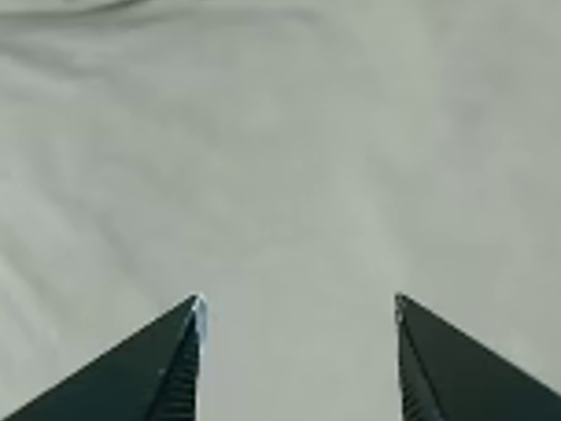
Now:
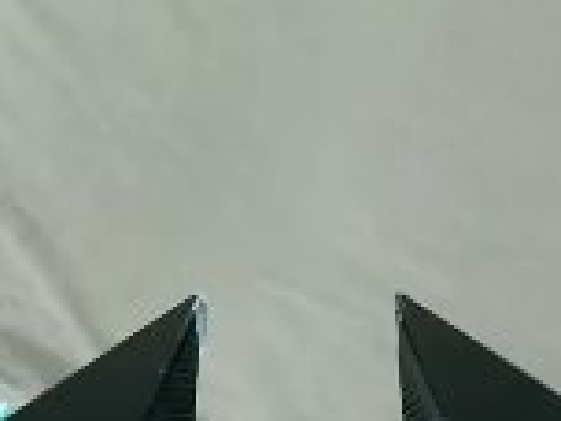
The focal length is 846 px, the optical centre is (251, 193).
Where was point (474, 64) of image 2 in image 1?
hidden
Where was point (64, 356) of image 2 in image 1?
out of view
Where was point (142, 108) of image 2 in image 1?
hidden
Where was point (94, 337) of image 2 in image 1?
out of view
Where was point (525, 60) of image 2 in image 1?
out of view
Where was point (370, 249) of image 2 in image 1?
out of view
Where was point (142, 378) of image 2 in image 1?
on the gripper
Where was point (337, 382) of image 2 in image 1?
out of view
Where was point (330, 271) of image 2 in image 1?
out of view
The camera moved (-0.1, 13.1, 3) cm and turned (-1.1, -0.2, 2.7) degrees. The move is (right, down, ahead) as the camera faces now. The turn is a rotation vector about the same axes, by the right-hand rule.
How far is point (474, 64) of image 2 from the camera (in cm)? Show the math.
Same point in image 1: hidden, so can't triangulate
Estimated depth ≈ 32.3 cm
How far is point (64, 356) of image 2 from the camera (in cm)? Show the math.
Same point in image 1: out of view, so can't triangulate
Estimated depth ≈ 41.7 cm
